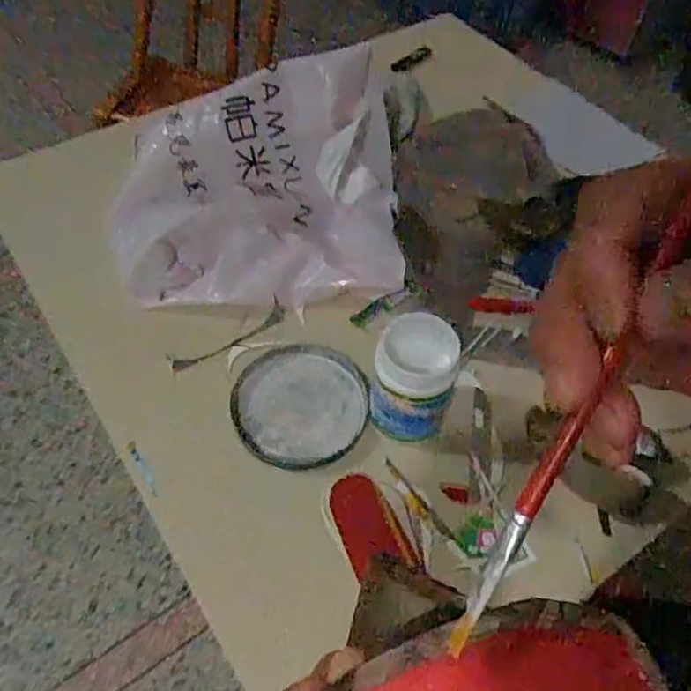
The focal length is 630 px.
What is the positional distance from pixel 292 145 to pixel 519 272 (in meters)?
0.291

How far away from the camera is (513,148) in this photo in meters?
0.808

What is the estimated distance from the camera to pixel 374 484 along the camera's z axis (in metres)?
0.552

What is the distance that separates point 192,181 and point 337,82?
0.192 m

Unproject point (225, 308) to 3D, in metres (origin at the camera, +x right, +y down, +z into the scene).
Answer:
(-0.124, -0.038, 0.647)

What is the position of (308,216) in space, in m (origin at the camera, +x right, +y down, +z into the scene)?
(-0.042, -0.144, 0.698)

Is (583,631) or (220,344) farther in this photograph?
(220,344)

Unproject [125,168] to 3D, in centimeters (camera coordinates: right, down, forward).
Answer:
(-23.4, -18.8, 66.5)

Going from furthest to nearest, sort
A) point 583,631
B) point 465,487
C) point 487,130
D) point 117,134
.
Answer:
point 487,130 > point 117,134 > point 465,487 > point 583,631

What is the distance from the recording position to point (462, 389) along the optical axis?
2.006ft

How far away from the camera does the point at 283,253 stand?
0.667m

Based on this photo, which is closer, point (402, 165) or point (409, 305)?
point (409, 305)

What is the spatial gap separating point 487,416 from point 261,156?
0.376 metres

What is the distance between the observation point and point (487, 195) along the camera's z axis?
741 millimetres

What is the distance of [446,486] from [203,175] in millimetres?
417

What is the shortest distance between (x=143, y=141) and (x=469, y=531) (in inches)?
20.25

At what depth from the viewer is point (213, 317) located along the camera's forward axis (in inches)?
25.33

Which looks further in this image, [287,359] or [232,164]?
[232,164]

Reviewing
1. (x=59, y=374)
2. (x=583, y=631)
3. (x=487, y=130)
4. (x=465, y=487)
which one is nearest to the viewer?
(x=583, y=631)

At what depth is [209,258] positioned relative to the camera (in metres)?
0.661

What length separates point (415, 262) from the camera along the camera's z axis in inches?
26.69

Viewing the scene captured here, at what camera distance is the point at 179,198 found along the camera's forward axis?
2.206 feet

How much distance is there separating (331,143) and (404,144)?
9.5cm
